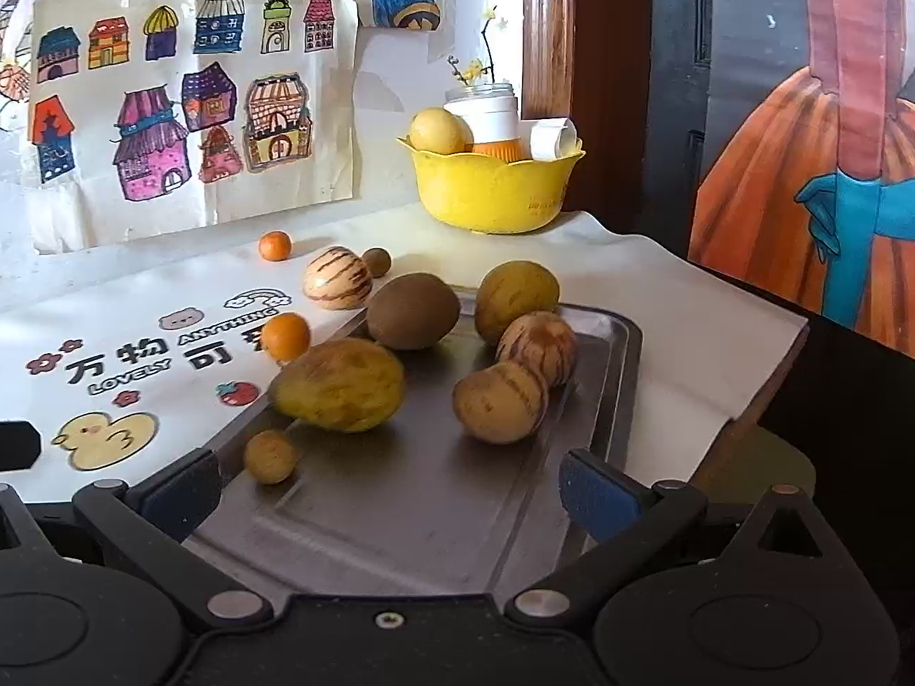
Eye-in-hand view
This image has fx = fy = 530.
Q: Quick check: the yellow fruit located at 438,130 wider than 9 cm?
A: nope
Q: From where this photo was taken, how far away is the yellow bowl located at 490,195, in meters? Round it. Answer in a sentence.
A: The range from the camera to the yellow bowl located at 490,195 is 0.52 m.
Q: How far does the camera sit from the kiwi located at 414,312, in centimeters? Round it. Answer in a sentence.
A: Seen from the camera, the kiwi located at 414,312 lies at a depth of 35 cm.
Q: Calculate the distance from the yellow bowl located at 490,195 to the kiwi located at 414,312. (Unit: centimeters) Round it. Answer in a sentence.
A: Taking depth into account, the yellow bowl located at 490,195 and the kiwi located at 414,312 are 23 cm apart.
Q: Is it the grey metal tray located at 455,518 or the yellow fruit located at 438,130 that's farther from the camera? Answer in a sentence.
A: Between the grey metal tray located at 455,518 and the yellow fruit located at 438,130, the object deeper in the scene is the yellow fruit.
